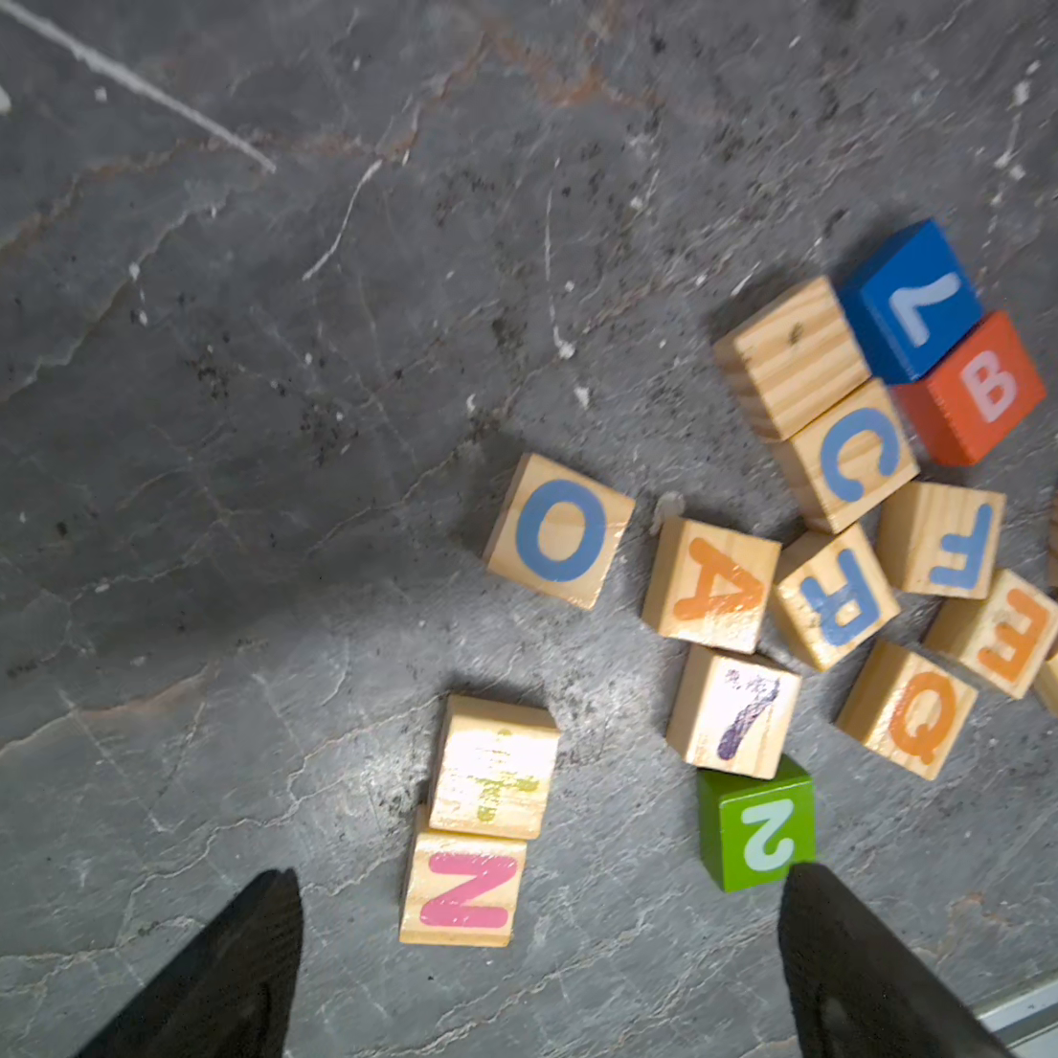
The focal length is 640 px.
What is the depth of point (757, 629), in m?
0.177
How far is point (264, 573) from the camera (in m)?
0.163
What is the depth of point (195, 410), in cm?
15.5
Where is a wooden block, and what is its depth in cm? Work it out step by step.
Pixel: (904, 711)
Opposite edges: (856, 682), (958, 735)
Size in the image = sqrt((958 - 856)^2 + (735 - 682)^2) = 115 px
Physical size: about 3.3 cm
Depth = focal length * physical size / size in the image = 640 * 3.3 / 115 = 18.4 cm
